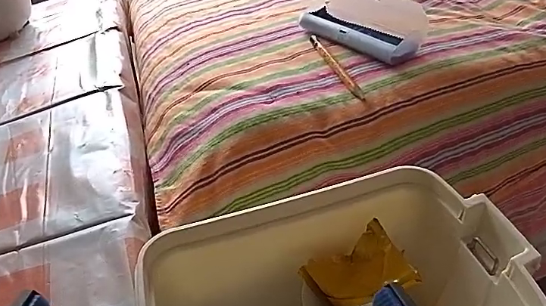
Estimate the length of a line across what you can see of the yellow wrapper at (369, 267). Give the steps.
True size ≈ 6.1 cm
Opposite edges: (322, 298), (400, 248)
Size in pixels = √((400 − 322)² + (298 − 248)²) = 93 px
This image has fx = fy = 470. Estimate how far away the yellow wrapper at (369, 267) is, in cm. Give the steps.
Distance from the camera = focal length × true size / size in pixels = 470 × 6.1 / 93 = 30.8 cm
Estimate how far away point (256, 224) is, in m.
0.307
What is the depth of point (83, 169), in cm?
40.3
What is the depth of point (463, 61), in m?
0.430
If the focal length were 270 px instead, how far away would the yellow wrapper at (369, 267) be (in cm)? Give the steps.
Distance from the camera = focal length × true size / size in pixels = 270 × 6.1 / 93 = 17.7 cm
